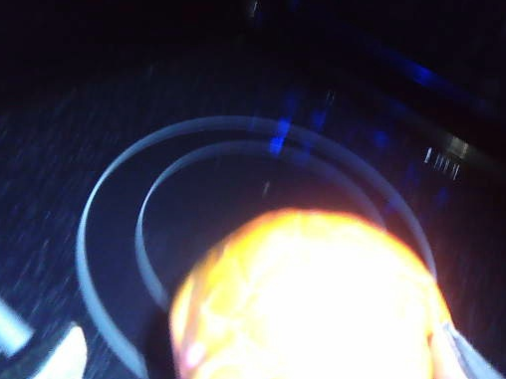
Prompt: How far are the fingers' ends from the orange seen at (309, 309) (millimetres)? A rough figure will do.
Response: 12 mm

